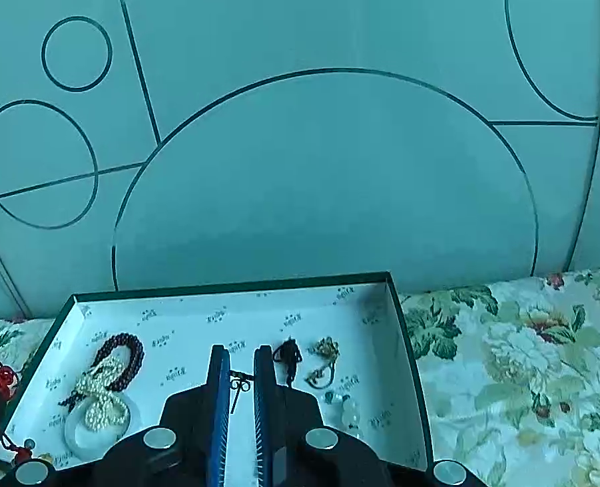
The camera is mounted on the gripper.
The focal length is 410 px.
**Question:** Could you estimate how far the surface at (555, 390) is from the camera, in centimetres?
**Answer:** The surface at (555, 390) sits about 28.2 cm away.

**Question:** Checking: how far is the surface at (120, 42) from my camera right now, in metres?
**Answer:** About 0.298 m from the camera.

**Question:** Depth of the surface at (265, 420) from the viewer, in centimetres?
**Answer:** 8.6 cm, roughly.

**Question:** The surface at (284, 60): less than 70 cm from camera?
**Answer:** Yes

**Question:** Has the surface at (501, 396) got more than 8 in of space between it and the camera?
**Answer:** Yes

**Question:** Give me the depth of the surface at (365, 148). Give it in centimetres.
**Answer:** The surface at (365, 148) sits about 36.5 cm away.

